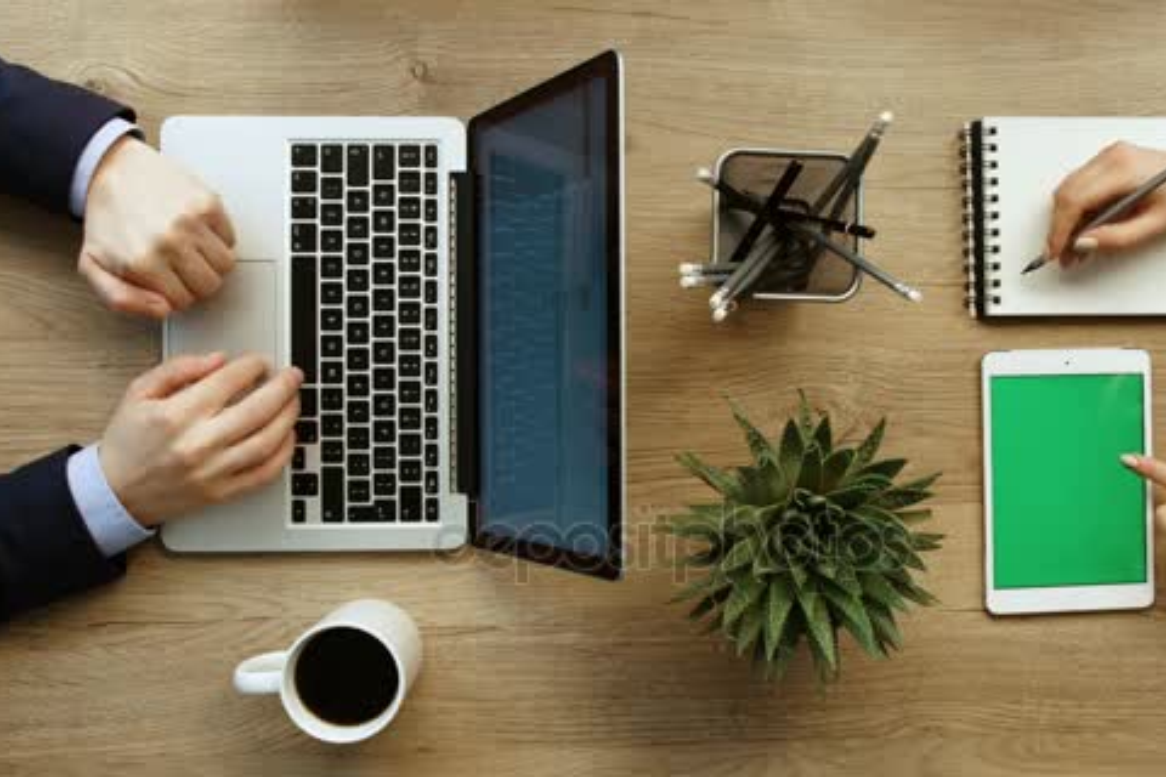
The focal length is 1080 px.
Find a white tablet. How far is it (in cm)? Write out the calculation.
Location: (1067, 481)
Opposite edges: (1065, 610), (1067, 350)
Size in the image = √((1067 - 1065)² + (610 - 350)²) = 260 px
True size ≈ 20.1 cm
Distance = focal length × true size / size in the image = 1080 × 20.1 / 260 = 83.5 cm
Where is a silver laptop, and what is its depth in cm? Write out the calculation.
Location: (431, 324)
Opposite edges: (406, 120), (455, 547)
Size in the image = √((455 - 406)² + (547 - 120)²) = 430 px
True size ≈ 31.4 cm
Distance = focal length × true size / size in the image = 1080 × 31.4 / 430 = 78.9 cm
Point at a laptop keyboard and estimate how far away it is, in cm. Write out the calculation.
Location: (368, 331)
Opposite edges: (368, 146), (368, 520)
Size in the image = 520 - 146 = 374 px
True size ≈ 27.4 cm
Distance = focal length × true size / size in the image = 1080 × 27.4 / 374 = 79.1 cm
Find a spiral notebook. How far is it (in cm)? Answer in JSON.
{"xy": [1101, 280], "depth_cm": 83.5}
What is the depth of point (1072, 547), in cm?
83.3
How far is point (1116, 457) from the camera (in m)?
0.839
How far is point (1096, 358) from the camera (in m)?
0.834
